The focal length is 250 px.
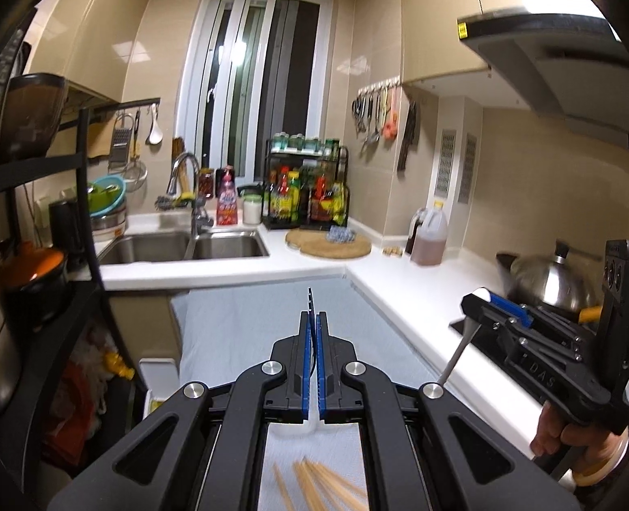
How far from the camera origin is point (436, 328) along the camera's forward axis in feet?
1.746

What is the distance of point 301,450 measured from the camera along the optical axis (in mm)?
295

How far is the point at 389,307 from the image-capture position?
619mm

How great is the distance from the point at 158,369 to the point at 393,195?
1124 mm

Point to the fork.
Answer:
(311, 301)

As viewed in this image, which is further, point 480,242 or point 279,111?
point 279,111

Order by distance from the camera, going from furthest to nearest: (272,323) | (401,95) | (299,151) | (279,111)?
(279,111)
(299,151)
(401,95)
(272,323)

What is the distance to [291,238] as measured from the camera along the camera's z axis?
3.290 ft

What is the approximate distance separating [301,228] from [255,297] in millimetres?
519

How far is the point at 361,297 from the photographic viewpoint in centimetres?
73.4

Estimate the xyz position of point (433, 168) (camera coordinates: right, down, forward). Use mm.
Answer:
(515, -377, 950)

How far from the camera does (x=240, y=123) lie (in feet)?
3.751

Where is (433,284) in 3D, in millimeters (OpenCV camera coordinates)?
(392, 95, 757)

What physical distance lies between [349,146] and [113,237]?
122.6 cm

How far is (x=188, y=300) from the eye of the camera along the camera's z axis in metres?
0.632

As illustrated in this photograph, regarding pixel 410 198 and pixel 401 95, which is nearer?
pixel 401 95

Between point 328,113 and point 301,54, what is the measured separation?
0.408 metres

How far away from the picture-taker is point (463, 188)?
2.883 feet

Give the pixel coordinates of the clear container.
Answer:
[291, 429]

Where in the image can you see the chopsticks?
(322, 493)
